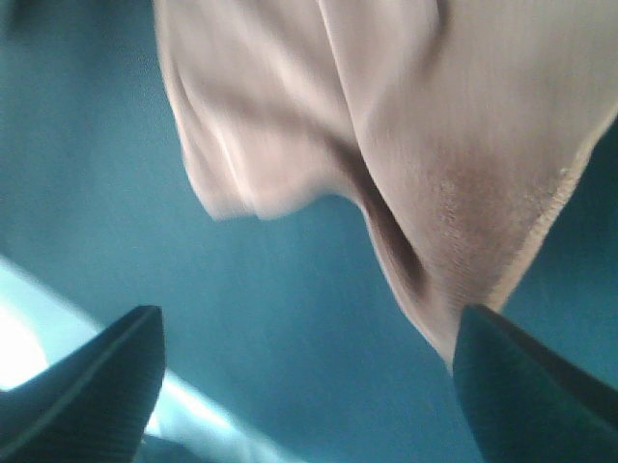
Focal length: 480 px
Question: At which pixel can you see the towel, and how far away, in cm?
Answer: 416,145, 27.5 cm

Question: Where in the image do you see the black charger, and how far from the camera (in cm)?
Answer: No black charger visible

